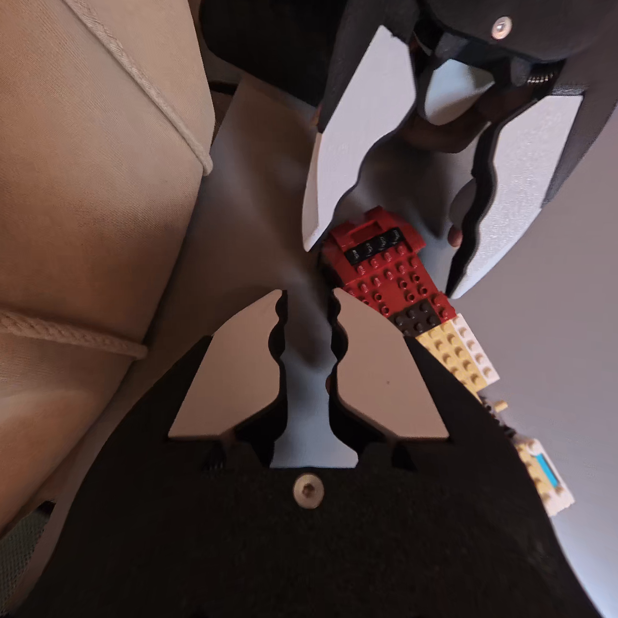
measured depth of the surface at [157, 37] (cm): 11
measured depth of the surface at [491, 135] (cm): 11
measured depth of the surface at [157, 145] (cm): 13
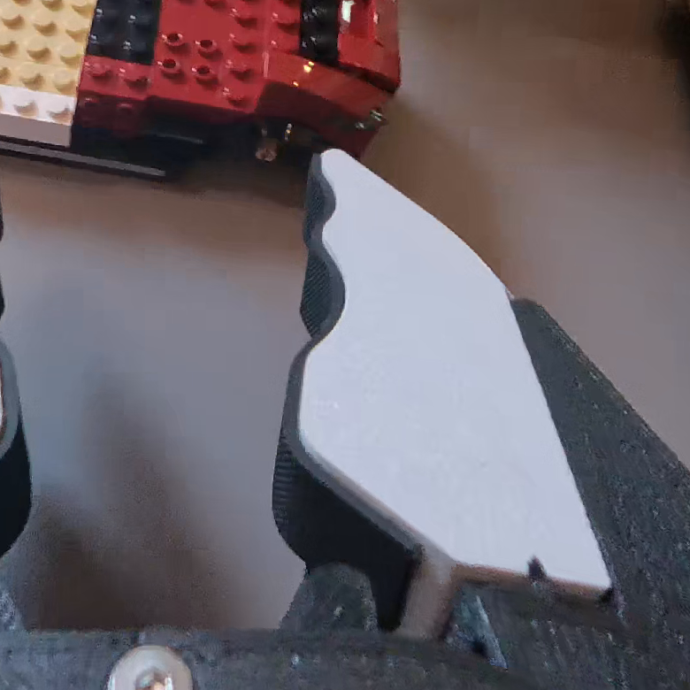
measured depth of the surface at [227, 235] (cm): 17
measured depth of the surface at [1, 387] (cm): 7
measured depth of the surface at [104, 26] (cm): 15
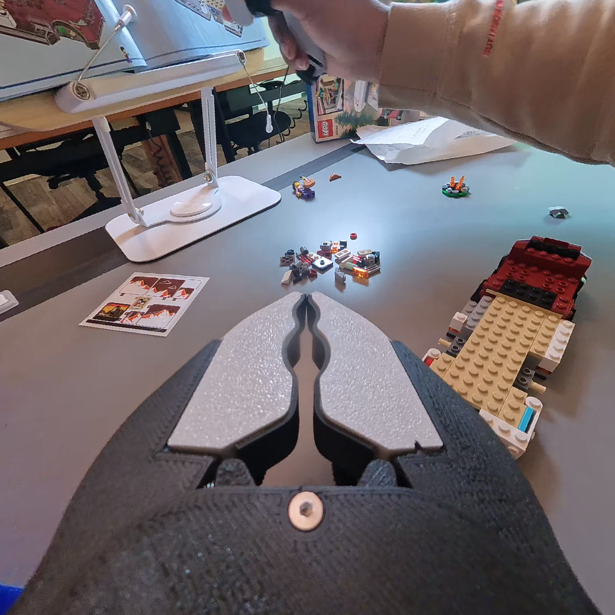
measured depth of the surface at [250, 97] (cm): 164
measured depth of the surface at [575, 127] (cm): 25
measured depth of the surface at [610, 474] (cm): 14
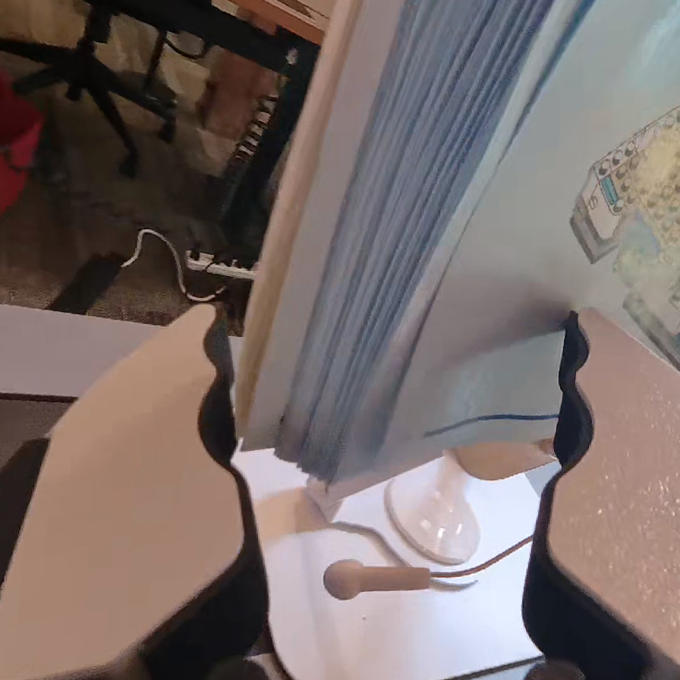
measured depth of the surface at [349, 675] (cm): 26
measured depth of the surface at [417, 454] (cm): 12
measured depth of the surface at [611, 220] (cm): 11
